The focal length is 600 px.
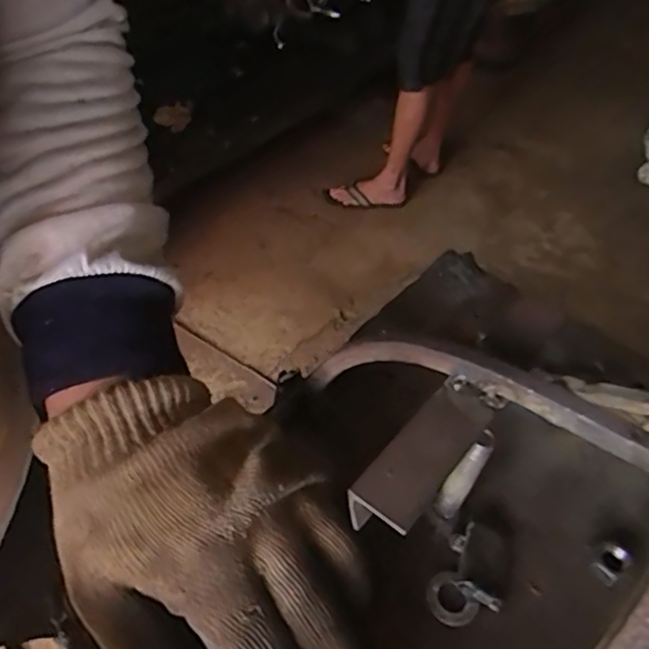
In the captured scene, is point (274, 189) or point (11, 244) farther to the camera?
point (274, 189)

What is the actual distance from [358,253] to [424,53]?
0.55m

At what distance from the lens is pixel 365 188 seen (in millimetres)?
1852

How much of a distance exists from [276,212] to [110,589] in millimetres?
1755

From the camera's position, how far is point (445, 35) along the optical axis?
1.48 meters

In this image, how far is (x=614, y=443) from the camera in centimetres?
21.9

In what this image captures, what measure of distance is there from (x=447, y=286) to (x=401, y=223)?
1.43m

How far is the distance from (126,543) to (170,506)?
0.02 m

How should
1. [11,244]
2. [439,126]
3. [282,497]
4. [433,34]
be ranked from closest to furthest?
[282,497] → [11,244] → [433,34] → [439,126]

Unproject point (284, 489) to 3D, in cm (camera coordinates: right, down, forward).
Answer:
(-1.6, 6.5, 24.0)

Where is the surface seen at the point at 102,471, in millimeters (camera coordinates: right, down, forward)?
(-87, 58, 237)

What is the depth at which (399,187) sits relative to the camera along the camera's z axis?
183.9 centimetres

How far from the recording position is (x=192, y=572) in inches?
8.58

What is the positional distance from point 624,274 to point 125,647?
5.549ft

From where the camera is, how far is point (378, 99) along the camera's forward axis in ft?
6.07

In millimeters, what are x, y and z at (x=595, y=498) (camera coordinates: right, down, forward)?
(146, 94, 325)

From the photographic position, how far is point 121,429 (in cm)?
24.6

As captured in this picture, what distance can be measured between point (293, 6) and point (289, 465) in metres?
1.31

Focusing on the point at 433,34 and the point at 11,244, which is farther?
the point at 433,34

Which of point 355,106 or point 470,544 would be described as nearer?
point 470,544

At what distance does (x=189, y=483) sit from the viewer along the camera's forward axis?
23.4cm

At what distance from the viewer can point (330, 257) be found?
5.761 ft

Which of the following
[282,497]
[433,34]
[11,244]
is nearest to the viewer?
[282,497]
